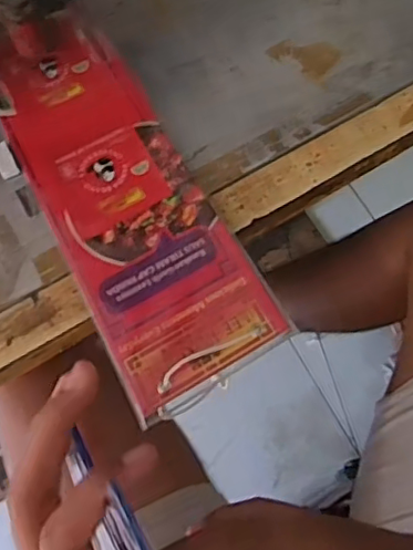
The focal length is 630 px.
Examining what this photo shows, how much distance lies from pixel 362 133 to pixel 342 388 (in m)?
0.911

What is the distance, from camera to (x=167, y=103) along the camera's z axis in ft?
1.565

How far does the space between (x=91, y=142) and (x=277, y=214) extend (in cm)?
14.9

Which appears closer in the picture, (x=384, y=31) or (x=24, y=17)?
(x=24, y=17)

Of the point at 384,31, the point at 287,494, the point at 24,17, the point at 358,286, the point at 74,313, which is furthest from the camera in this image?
the point at 287,494

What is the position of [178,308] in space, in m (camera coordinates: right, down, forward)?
(-0.018, 0.020, 0.426)

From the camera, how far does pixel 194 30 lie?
0.497 metres

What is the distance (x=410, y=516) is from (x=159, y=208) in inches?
14.27

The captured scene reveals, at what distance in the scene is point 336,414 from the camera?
4.251ft

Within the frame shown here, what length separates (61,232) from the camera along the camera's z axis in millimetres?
449

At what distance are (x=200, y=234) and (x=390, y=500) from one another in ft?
1.075

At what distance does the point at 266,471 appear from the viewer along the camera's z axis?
1.287 metres

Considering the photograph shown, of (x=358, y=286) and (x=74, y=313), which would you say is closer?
(x=74, y=313)

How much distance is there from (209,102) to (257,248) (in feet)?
3.077

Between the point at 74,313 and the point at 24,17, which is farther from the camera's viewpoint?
the point at 74,313

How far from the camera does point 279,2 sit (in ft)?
1.651

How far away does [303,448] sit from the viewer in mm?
1293

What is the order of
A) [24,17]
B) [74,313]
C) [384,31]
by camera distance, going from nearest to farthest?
[24,17] < [74,313] < [384,31]

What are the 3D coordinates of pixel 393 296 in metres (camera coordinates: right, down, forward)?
(0.221, 0.024, 0.747)

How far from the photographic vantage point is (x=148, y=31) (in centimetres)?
49.9

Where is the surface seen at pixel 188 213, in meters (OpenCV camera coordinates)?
(-0.012, -0.044, 0.444)

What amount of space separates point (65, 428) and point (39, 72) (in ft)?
1.053

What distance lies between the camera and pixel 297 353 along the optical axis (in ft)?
4.315
